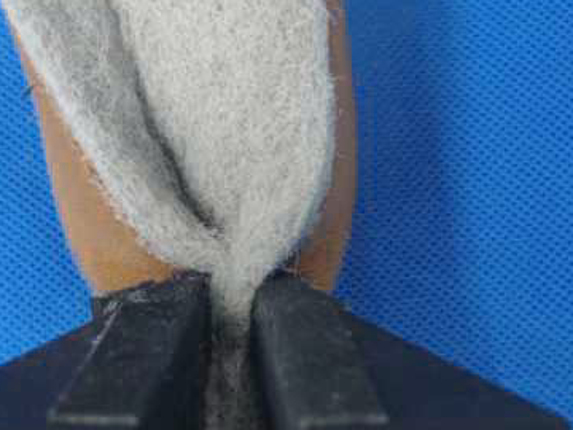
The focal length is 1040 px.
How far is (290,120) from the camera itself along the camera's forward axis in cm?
15.6

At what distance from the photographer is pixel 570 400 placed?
0.620 feet

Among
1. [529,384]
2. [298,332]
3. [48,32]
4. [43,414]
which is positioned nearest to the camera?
[43,414]

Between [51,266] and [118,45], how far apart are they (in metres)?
0.046

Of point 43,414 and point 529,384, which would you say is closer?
point 43,414

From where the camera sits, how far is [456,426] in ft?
0.274

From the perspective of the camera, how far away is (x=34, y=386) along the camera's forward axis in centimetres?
9.2

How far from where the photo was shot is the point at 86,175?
159mm

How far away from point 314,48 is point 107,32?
3.2 centimetres

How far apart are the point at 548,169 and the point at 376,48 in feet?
0.128

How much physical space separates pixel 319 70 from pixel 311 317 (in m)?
0.054

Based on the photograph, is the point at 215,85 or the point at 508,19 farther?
the point at 508,19

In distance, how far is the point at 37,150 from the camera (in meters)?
0.188

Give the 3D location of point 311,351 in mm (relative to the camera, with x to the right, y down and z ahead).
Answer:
(2, 14, 103)

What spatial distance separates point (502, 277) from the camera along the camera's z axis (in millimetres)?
192

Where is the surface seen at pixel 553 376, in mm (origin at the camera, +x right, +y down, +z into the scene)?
(49, 29, 190)

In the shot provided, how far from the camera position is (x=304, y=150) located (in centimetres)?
15.5

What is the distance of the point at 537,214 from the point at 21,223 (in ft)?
0.311

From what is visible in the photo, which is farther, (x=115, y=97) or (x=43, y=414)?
(x=115, y=97)

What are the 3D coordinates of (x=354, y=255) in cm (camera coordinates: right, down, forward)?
(1.2, 0.7, 19.0)

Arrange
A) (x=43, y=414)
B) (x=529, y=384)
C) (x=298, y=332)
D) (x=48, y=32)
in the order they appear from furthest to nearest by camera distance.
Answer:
1. (x=529, y=384)
2. (x=48, y=32)
3. (x=298, y=332)
4. (x=43, y=414)

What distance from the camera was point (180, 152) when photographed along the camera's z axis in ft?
0.527
